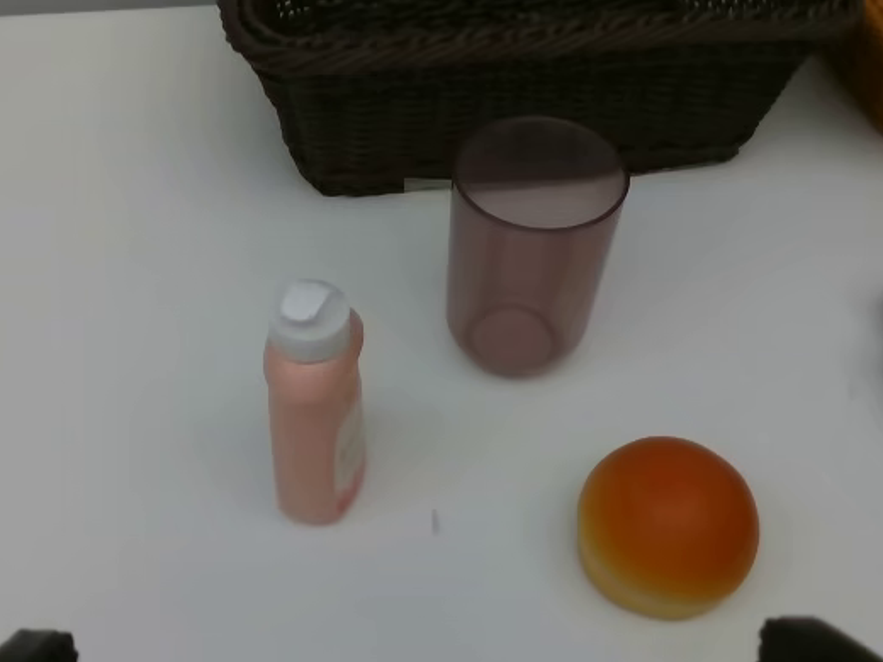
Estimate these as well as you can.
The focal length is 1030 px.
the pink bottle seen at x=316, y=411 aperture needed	3 centimetres.
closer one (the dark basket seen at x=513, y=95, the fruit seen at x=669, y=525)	The fruit.
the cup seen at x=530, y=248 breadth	6 centimetres.
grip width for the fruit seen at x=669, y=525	6 centimetres.
